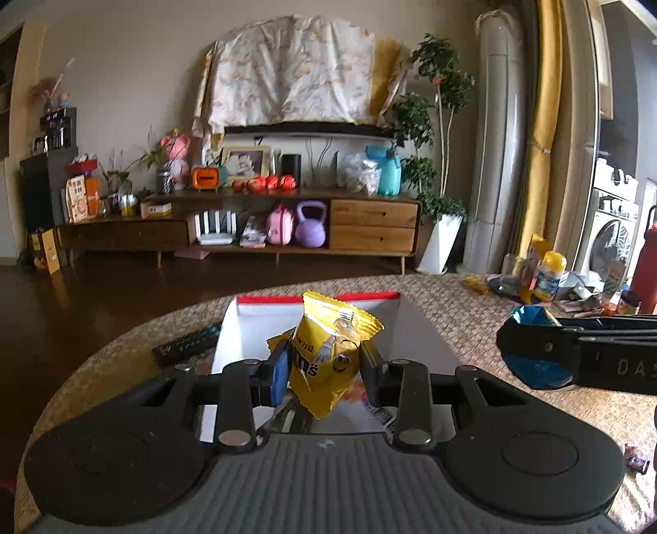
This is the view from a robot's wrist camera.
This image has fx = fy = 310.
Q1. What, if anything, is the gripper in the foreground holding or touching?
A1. It is holding a shiny yellow packet with dark markings between its jaws.

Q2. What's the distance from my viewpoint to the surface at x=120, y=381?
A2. approximately 0.32 metres

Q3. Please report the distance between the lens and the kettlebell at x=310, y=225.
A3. approximately 1.67 metres

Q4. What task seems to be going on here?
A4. A snack packet is being moved into or out of an open box on the table.

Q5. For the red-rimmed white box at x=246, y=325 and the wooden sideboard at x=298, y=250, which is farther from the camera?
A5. the wooden sideboard

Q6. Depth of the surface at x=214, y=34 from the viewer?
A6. approximately 1.42 metres

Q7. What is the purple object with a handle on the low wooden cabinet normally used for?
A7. Exercise and strength training

